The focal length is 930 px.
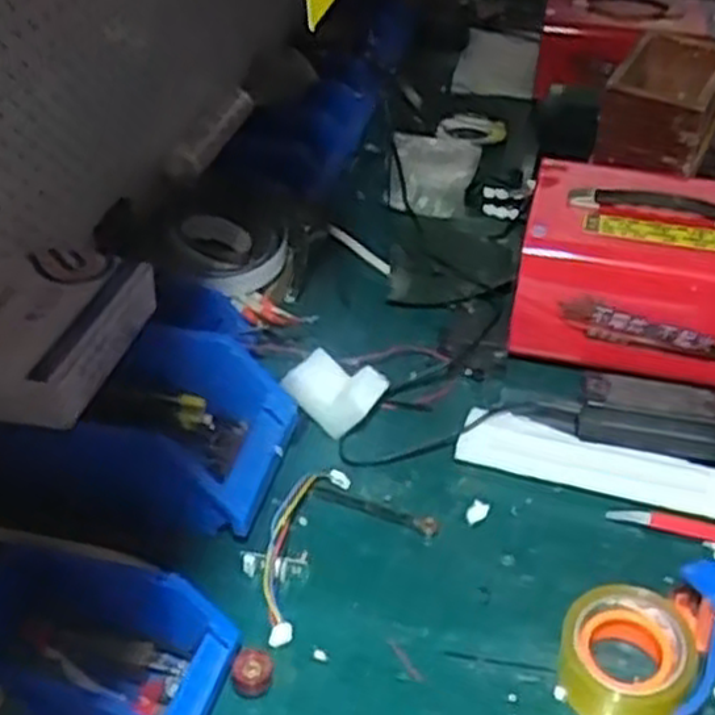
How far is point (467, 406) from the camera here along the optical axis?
976 millimetres

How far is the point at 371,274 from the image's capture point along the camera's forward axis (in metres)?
1.165

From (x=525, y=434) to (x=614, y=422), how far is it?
0.088 metres

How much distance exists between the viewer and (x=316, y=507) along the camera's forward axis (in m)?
0.849

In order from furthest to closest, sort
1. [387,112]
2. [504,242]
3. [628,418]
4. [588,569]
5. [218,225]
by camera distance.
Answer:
[387,112] → [504,242] → [218,225] → [628,418] → [588,569]

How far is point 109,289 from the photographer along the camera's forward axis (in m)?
0.836

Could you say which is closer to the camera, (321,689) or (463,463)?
(321,689)

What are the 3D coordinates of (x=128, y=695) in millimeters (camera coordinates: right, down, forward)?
(-167, 247, 697)

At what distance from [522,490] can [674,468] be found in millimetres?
147

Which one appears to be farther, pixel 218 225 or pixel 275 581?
pixel 218 225

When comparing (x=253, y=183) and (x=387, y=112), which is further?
(x=387, y=112)

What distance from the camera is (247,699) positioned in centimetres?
70.6

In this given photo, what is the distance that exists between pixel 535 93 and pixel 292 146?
523mm

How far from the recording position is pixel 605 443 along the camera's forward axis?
0.904 m

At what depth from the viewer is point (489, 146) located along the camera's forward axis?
4.726 feet

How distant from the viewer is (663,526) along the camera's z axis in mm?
845

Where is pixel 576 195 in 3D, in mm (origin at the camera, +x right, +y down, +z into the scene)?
(238, -177, 1003)

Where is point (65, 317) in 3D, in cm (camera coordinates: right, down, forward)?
(-24.3, -3.3, 79.1)

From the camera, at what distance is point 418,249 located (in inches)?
46.99

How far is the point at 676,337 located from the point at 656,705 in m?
0.407

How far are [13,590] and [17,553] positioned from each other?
0.028 m

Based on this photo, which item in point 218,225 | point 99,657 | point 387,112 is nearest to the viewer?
point 99,657

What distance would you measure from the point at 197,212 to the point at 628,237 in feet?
1.550
